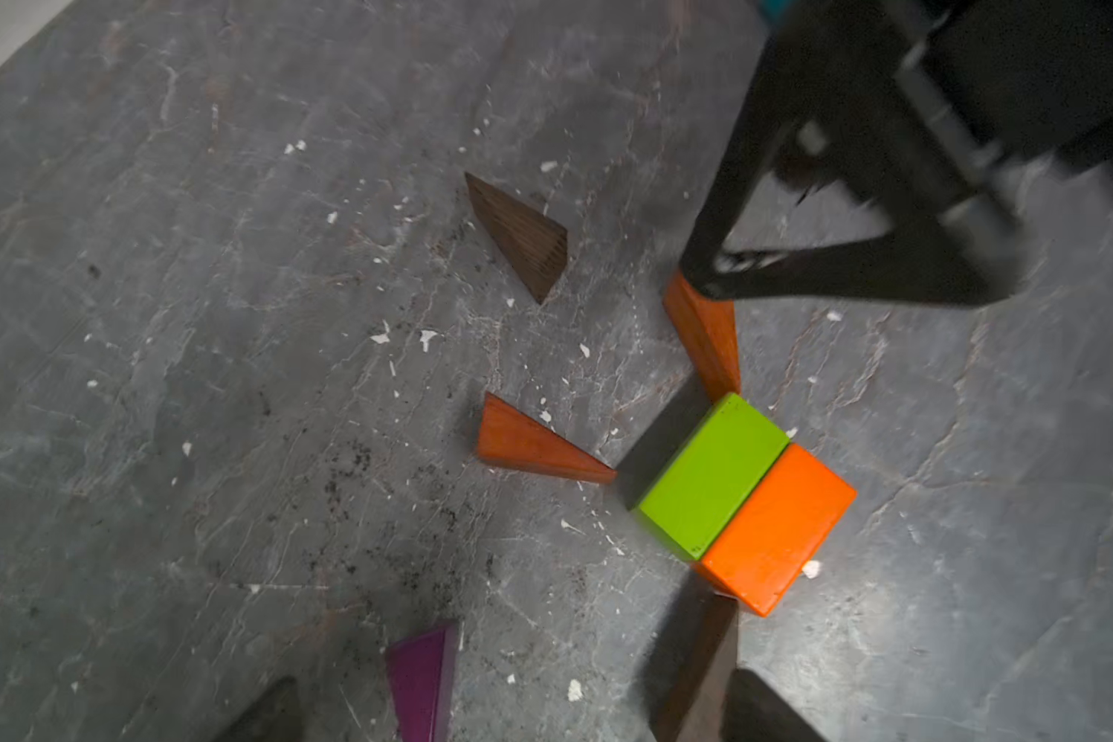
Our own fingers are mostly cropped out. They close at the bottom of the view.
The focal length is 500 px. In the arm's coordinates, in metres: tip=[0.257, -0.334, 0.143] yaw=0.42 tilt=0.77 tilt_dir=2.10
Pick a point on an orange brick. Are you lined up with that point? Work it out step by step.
Orange brick: at (755, 559)
Where the gripper would land if it went straight down: (544, 640)
Error right in the image ≈ 0.081 m
Error up in the image ≈ 0.030 m
Image right, in the arm's axes = (cos(yaw), sin(yaw)) = (cos(0.42), sin(0.42)) = (0.913, 0.408)
Image up, in the arm's axes = (-sin(yaw), cos(yaw)) = (-0.408, 0.913)
Move = error right × image right + error up × image up = 0.081 × (0.913, 0.408) + 0.030 × (-0.408, 0.913) = (0.062, 0.060) m
New position = tip + move = (0.257, -0.334) + (0.062, 0.060) = (0.319, -0.274) m
Distance to move = √(0.062² + 0.060²) = 0.086 m
Lined up (within 0.02 m)? 0.086 ≥ 0.02, so no
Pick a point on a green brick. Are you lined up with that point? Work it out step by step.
Green brick: at (691, 503)
Where the gripper would land if it went straight down: (544, 640)
Error right in the image ≈ 0.059 m
Error up in the image ≈ 0.049 m
Image right, in the arm's axes = (cos(yaw), sin(yaw)) = (cos(0.42), sin(0.42)) = (0.913, 0.408)
Image up, in the arm's axes = (-sin(yaw), cos(yaw)) = (-0.408, 0.913)
Move = error right × image right + error up × image up = 0.059 × (0.913, 0.408) + 0.049 × (-0.408, 0.913) = (0.034, 0.069) m
New position = tip + move = (0.257, -0.334) + (0.034, 0.069) = (0.291, -0.265) m
Distance to move = √(0.034² + 0.069²) = 0.077 m
Lined up (within 0.02 m)? 0.077 ≥ 0.02, so no
